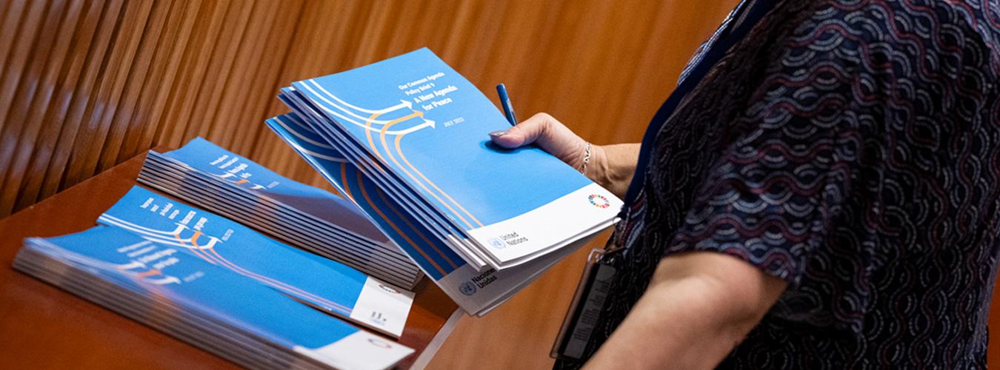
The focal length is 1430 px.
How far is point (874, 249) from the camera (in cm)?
119.5
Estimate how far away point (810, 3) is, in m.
1.190
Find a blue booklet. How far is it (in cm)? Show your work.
Pixel: (454, 159)
Opposite edges: (301, 81), (589, 234)
Apparent span = √((589 − 301)² + (234 − 81)²) = 326 px
Actual span ≈ 34.7 cm
Distance from the camera = focal length × actual span ÷ apparent span = 1430 × 34.7 ÷ 326 = 152.2 cm
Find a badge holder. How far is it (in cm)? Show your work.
Pixel: (585, 307)
Opposite edges: (564, 359), (607, 251)
Apparent span = √((607 − 564)² + (359 − 251)²) = 116 px
Actual span ≈ 11.5 cm
Distance from the camera = focal length × actual span ÷ apparent span = 1430 × 11.5 ÷ 116 = 141.8 cm
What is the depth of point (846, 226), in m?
1.182
